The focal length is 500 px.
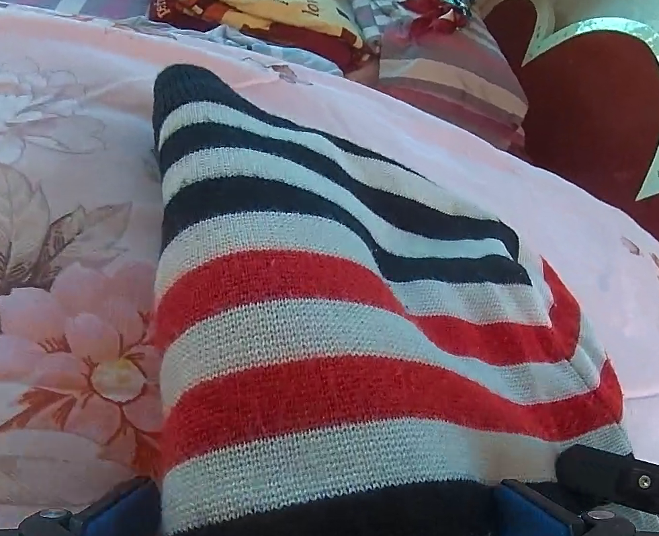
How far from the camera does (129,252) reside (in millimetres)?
187

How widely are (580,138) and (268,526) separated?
1.485 m

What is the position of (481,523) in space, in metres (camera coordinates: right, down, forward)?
(0.040, 0.065, 0.114)

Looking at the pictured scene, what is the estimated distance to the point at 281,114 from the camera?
0.313m

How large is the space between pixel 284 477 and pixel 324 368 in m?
0.030

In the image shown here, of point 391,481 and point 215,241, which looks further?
point 215,241

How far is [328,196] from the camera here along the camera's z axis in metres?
0.184

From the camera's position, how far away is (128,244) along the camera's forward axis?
0.620 ft

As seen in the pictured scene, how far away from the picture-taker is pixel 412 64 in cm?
112.6

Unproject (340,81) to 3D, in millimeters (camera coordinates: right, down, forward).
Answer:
(9, -157, 401)

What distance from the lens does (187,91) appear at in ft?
0.663

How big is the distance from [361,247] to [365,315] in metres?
0.036

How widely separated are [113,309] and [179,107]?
0.284 ft

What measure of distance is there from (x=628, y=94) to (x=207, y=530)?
1497 millimetres

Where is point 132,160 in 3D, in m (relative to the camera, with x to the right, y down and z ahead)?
(-0.091, -0.053, 0.220)

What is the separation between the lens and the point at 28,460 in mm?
117

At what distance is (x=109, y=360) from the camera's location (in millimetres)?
155

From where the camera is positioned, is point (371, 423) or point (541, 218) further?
point (541, 218)

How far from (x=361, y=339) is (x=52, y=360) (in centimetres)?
9.9

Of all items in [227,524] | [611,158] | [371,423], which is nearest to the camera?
[227,524]

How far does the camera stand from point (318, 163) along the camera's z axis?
0.203m

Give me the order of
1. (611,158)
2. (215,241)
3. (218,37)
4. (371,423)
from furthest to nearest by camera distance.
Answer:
(611,158) > (218,37) > (215,241) > (371,423)

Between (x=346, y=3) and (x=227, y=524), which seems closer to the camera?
(x=227, y=524)
